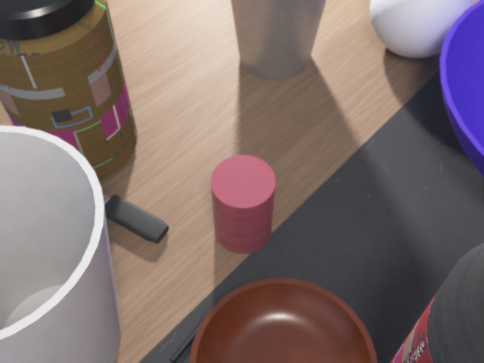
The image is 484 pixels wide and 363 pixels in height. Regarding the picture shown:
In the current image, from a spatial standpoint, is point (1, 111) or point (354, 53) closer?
point (1, 111)

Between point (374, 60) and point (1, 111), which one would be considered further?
point (374, 60)

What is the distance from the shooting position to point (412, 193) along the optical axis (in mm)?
346

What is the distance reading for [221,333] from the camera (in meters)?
0.29

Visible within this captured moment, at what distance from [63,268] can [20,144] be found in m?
0.09

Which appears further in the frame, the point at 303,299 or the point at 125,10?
the point at 125,10

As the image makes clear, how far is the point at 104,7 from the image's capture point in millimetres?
279

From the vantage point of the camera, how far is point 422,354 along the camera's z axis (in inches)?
7.65

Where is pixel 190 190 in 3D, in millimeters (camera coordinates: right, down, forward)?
(-31, 5, 349)

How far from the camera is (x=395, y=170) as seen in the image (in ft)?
1.17

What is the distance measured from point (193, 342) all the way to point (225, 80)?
194mm

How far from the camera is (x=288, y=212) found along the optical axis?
1.114ft

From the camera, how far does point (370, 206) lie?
34.0cm

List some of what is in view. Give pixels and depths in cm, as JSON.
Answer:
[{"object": "cylinder", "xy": [243, 203], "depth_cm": 28.5}]

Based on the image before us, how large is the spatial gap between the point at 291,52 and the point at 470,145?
134mm

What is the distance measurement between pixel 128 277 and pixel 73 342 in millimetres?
97

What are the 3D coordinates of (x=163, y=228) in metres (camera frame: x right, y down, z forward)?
(-0.044, 0.026, 0.326)

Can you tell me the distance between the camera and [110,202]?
1.100ft
